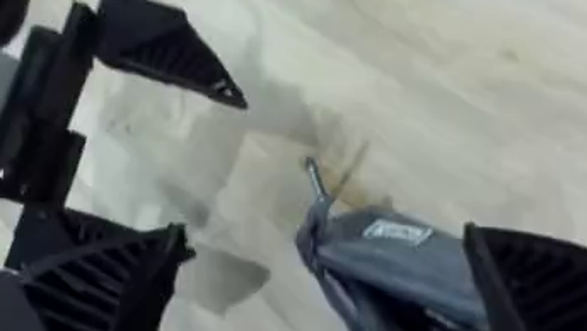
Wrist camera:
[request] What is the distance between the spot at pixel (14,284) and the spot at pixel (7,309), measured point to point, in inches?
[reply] roughly 0.4 in
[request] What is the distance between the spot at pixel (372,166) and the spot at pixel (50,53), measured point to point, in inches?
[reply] roughly 8.6 in
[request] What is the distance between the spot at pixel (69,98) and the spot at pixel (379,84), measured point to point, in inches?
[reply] roughly 8.4 in
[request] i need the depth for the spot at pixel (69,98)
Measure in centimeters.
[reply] roughly 37.6 cm
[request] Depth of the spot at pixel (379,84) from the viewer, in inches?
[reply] roughly 18.1 in
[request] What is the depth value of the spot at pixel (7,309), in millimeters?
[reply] roughly 132 mm
